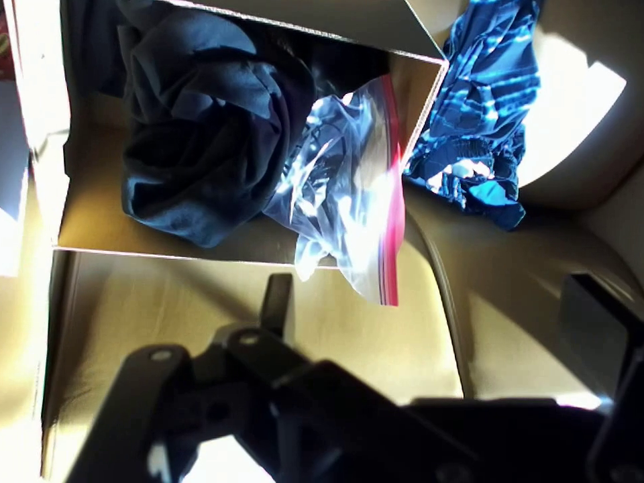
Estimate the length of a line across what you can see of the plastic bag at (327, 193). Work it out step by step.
Actual span ≈ 16.3 cm
Edge pixels: (272, 197), (402, 189)
Apparent span = √((402 − 272)² + (197 − 189)²) = 130 px
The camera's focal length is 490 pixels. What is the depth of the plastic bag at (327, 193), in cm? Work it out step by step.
Distance from the camera = focal length × actual span ÷ apparent span = 490 × 16.3 ÷ 130 = 61.4 cm
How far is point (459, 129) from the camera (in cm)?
87.8
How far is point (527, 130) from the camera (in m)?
0.947
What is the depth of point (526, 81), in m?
0.855
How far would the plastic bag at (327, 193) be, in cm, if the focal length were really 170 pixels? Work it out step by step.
Distance from the camera = focal length × actual span ÷ apparent span = 170 × 16.3 ÷ 130 = 21.3 cm
